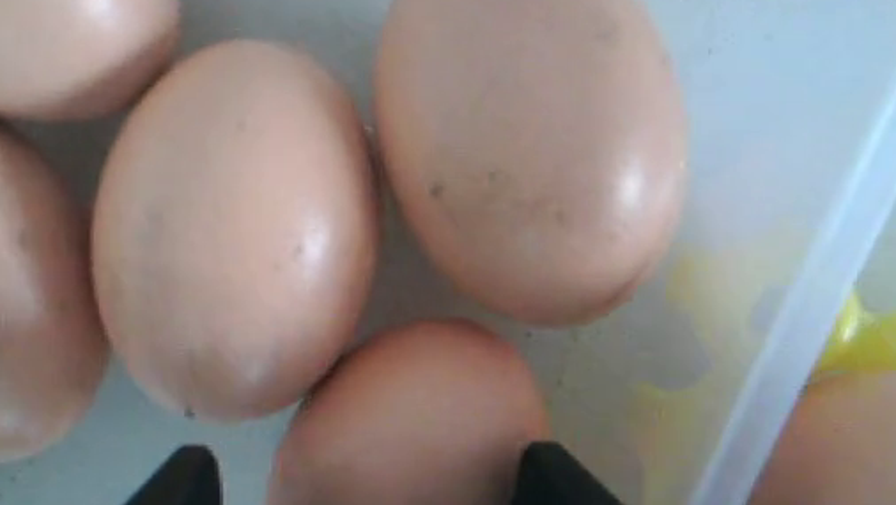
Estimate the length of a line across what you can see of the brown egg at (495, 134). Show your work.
Physical size: about 3.7 cm
Edges: (388, 168), (674, 79)
Apparent size = sqrt((674 - 388)^2 + (168 - 79)^2) = 300 px
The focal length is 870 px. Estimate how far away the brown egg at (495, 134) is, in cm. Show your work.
Distance = focal length * physical size / apparent size = 870 * 3.7 / 300 = 10.7 cm
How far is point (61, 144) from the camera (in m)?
0.147
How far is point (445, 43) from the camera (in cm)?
10.8
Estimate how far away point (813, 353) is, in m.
0.152
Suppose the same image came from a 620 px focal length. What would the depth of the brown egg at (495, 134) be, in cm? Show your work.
Distance = focal length * physical size / apparent size = 620 * 3.7 / 300 = 7.6 cm
